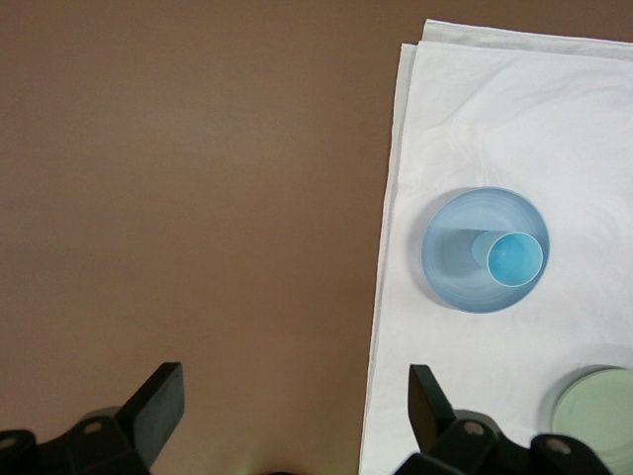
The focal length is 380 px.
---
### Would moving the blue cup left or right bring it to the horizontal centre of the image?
Left.

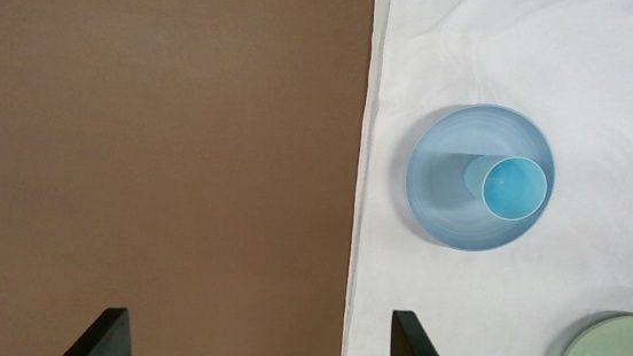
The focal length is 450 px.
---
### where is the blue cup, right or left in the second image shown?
Right.

